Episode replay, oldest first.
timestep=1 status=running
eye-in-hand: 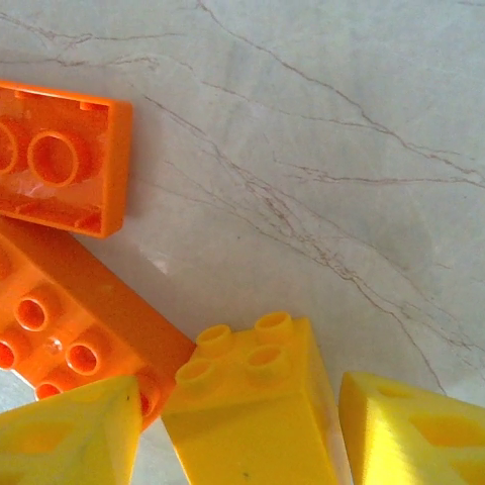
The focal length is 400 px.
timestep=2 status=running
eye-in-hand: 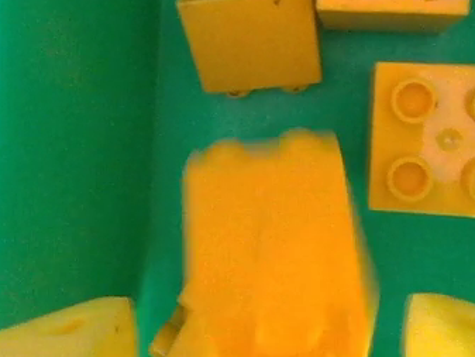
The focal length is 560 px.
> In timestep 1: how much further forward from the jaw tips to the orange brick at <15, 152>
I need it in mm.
24 millimeters more.
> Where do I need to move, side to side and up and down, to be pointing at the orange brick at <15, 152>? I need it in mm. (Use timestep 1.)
Roughly 52 millimeters left and 51 millimeters up.
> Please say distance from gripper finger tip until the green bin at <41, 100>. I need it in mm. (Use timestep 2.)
The gap is 63 millimeters.
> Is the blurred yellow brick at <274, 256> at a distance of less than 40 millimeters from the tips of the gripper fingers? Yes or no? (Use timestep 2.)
Yes
